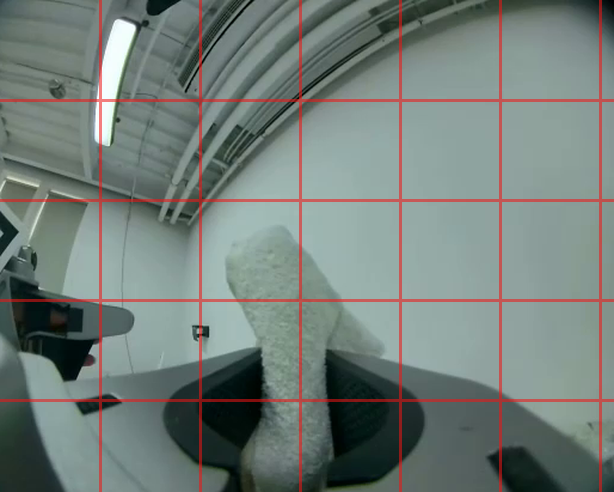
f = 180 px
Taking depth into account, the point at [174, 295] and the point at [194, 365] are 273.6 cm apart.
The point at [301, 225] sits 92.6 cm from the camera.
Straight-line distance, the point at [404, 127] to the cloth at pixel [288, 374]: 94.2 cm.
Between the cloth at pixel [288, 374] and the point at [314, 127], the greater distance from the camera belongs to the point at [314, 127].
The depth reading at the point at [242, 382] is 7.0 cm.
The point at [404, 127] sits 67.1 cm from the camera.
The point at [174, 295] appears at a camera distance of 206.2 cm.
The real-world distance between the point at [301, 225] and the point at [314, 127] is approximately 69.8 cm.
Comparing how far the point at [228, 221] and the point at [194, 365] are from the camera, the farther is the point at [228, 221].
